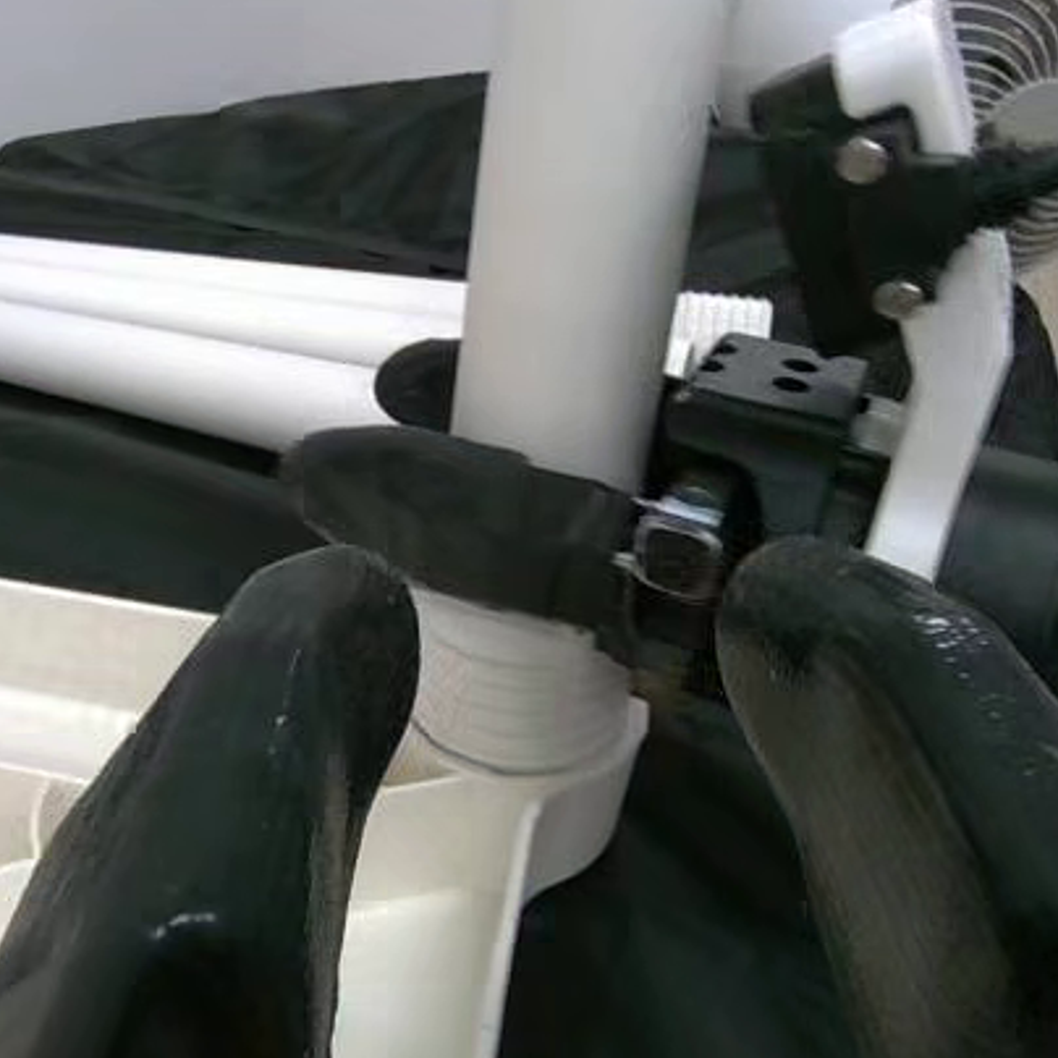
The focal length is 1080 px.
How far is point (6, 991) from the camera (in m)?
0.060
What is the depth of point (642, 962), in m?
0.232
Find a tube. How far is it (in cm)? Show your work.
Pixel: (247, 394)
Edges: (44, 391), (58, 313)
Span in the image = sqrt((58 - 44)**2 + (391 - 313)**2) = 79 px
Actual span ~ 2.7 cm
Depth = focal length * actual span / span in the image = 1080 * 2.7 / 79 = 36.9 cm
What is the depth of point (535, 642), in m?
0.181
